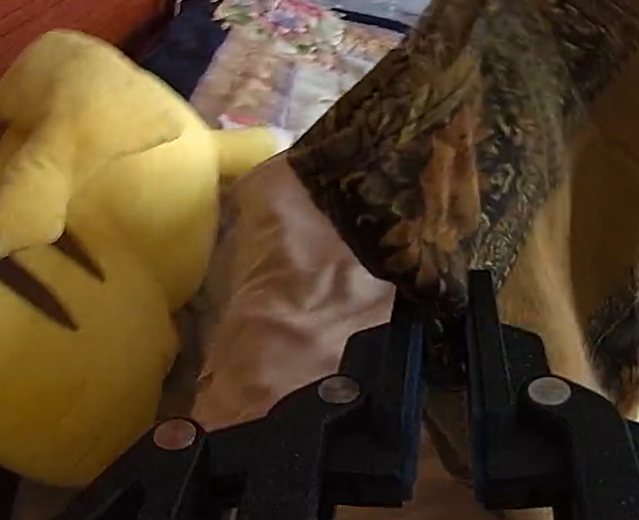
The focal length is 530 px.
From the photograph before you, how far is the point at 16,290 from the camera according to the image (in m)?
0.326

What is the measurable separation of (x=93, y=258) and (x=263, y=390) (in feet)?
0.740

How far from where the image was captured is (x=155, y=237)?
1.429 feet

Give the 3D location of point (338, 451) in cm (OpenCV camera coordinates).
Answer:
(0.2, 2.8, 7.6)

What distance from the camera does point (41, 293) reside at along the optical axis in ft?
1.117

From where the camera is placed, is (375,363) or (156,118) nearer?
(375,363)

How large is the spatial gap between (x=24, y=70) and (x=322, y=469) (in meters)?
0.430

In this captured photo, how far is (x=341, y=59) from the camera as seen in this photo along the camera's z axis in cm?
109.0

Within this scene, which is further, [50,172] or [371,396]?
[50,172]

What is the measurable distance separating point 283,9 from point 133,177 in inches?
36.20

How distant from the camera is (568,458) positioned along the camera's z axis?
2.54 inches

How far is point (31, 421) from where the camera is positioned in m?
0.314

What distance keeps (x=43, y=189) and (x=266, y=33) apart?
851 millimetres

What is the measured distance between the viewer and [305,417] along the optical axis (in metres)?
0.078

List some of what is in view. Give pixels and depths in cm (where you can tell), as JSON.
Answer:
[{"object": "beige pillow", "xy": [304, 268], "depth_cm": 28.0}, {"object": "patterned cloth", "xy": [571, 113]}]

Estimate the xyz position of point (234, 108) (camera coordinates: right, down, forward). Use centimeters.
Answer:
(-13.9, -23.1, 81.5)

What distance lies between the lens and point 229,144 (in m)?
0.532
